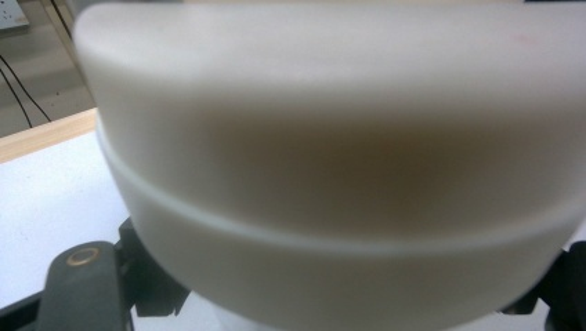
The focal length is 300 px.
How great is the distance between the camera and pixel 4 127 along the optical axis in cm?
103.6

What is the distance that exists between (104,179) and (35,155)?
0.077m

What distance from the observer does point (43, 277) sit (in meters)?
0.144

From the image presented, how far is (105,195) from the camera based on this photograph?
0.187m

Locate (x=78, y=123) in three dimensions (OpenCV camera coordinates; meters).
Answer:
(-0.221, -0.044, 0.305)

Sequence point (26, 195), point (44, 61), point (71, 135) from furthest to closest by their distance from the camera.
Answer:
point (44, 61)
point (71, 135)
point (26, 195)

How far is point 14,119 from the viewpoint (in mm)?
1043

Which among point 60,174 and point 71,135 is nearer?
point 60,174

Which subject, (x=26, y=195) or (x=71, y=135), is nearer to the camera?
(x=26, y=195)

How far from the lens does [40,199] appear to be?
187 millimetres

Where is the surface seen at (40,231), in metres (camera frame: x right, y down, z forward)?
(-0.142, 0.037, 0.167)

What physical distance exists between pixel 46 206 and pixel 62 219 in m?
0.021

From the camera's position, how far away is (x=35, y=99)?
3.500ft

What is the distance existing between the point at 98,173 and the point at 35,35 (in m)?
1.169

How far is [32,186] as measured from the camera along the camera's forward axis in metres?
0.197

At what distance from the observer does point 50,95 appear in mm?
1095

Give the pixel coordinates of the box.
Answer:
(332,138)

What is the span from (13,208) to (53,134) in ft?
0.461
